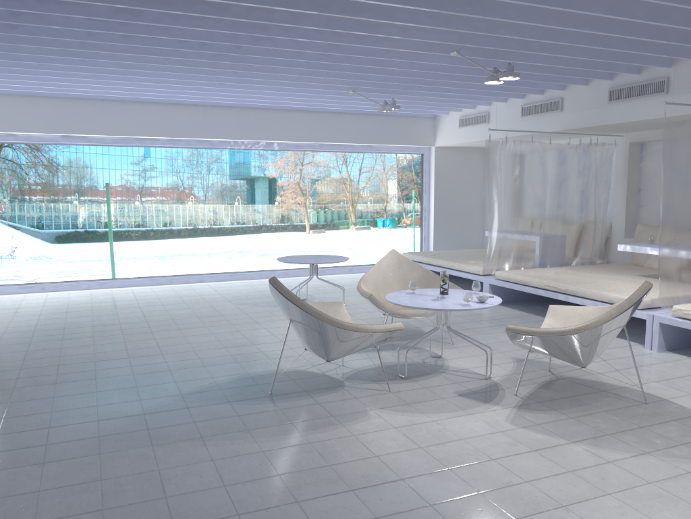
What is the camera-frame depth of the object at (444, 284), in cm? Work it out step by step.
Opposite edges: (444, 270), (444, 295)
Physical span across the line of sight ≈ 18.3 cm
Span in pixels = 295 − 270 = 25 px
Focal length ≈ 600 px
Distance from the camera = focal length × physical span / span in pixels = 600 × 18.3 / 25 = 439.2 cm
